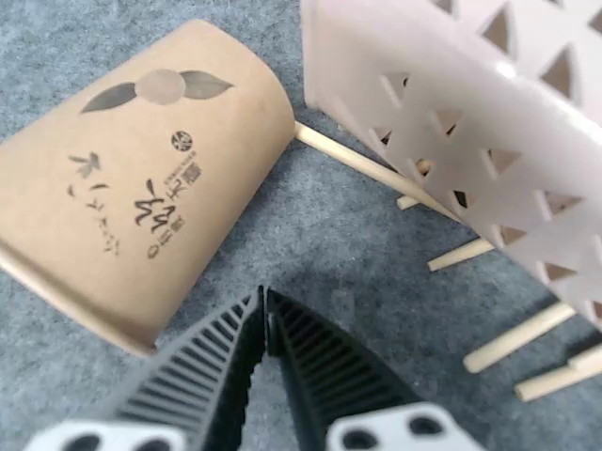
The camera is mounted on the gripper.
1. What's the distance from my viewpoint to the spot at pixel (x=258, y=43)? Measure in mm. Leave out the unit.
186
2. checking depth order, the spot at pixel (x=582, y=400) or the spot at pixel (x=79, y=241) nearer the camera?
spot at pixel (x=79, y=241)
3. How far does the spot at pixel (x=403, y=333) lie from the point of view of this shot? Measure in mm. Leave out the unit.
148
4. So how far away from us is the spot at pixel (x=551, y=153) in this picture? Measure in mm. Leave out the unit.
92
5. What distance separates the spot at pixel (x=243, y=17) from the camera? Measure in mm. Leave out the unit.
190
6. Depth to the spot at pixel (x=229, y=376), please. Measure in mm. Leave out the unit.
88
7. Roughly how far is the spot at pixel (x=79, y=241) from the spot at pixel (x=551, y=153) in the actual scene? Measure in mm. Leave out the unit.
106
